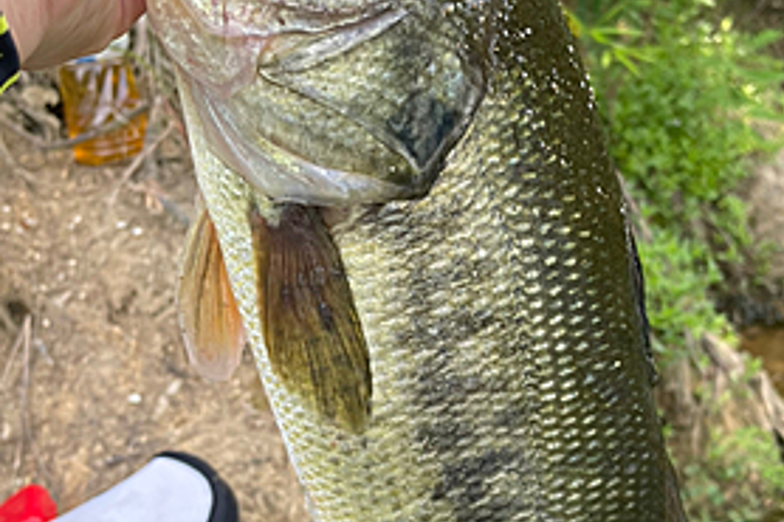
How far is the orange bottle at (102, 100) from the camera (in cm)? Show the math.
Endpoints: (89, 56), (118, 163)
Real span ≈ 7.9 cm
Apparent span = sqrt((118 - 89)^2 + (163 - 56)^2) = 111 px
Focal length ≈ 1060 px
Depth = focal length * real span / apparent span = 1060 * 7.9 / 111 = 75.4 cm
